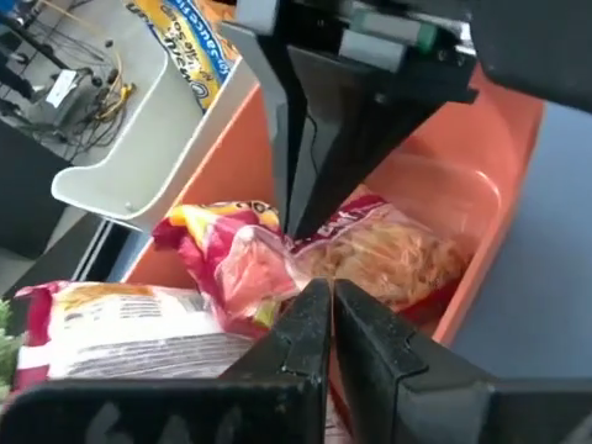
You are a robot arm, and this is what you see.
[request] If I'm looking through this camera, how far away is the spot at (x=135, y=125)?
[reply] 33.7 cm.
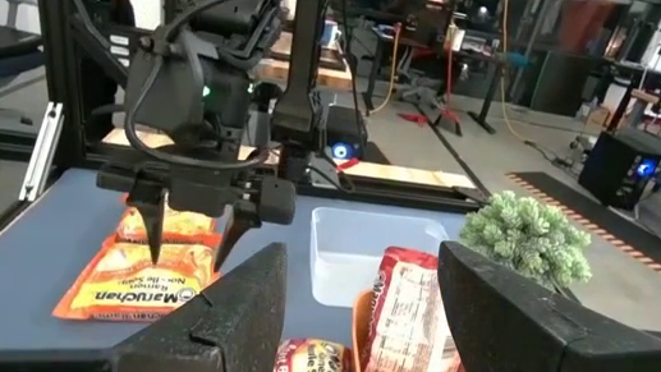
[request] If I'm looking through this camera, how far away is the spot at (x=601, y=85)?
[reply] 469.3 cm.
